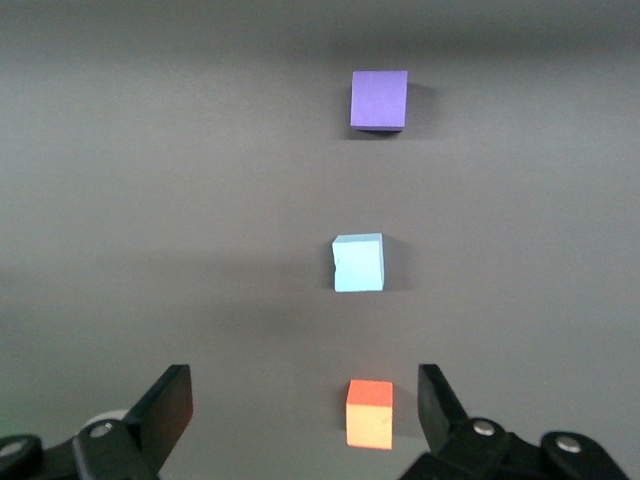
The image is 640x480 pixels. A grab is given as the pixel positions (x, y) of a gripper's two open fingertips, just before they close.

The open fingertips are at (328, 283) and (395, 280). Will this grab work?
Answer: Yes

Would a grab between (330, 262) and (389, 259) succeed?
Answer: Yes

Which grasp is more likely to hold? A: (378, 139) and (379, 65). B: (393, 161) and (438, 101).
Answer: A

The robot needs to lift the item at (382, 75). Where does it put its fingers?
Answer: [[345, 102], [413, 103]]

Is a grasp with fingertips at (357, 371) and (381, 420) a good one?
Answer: No

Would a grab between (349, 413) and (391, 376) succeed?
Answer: No

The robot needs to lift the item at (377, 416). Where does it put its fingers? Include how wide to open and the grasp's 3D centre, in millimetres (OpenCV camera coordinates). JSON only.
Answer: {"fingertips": [[342, 409], [399, 414]], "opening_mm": 80, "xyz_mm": [68, 242, 546]}

